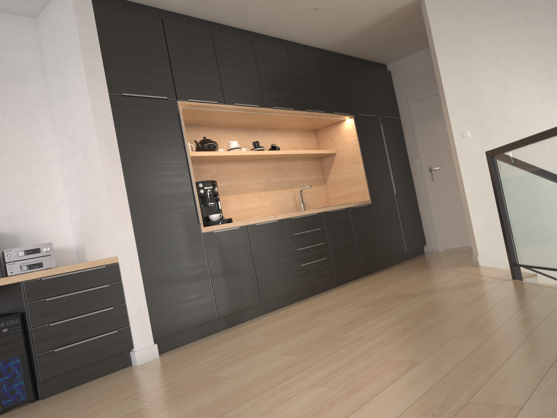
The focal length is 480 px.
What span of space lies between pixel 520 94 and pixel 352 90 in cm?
192

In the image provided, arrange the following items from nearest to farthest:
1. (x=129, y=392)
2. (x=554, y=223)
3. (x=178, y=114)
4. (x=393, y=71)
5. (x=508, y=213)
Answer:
(x=129, y=392), (x=554, y=223), (x=508, y=213), (x=178, y=114), (x=393, y=71)

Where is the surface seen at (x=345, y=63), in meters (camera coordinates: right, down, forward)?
(0.82, -1.79, 5.92)

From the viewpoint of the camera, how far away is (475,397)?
172 cm

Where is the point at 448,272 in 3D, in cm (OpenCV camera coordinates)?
(162, 61, 460)

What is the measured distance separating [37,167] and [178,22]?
64.7 inches

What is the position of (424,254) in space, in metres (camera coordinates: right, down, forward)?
(1.99, 0.62, 6.56)

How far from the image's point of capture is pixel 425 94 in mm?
6469

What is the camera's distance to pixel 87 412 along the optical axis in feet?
7.97

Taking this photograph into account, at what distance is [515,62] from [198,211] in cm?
343

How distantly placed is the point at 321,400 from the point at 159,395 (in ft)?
3.10

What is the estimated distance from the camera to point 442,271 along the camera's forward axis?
4.73 metres

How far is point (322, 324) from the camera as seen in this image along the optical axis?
3406 mm

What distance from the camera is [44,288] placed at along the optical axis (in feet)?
9.57

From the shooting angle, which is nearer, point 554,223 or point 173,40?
point 554,223

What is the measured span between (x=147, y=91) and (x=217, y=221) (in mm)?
1164

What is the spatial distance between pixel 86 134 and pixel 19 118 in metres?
0.58

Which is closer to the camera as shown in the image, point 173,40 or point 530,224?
point 530,224

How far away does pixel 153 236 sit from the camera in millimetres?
3525

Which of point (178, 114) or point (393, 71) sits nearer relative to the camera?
point (178, 114)

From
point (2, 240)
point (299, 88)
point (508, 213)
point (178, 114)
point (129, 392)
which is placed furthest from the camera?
point (299, 88)

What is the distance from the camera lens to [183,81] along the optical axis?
13.1 feet

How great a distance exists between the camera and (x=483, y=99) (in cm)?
472
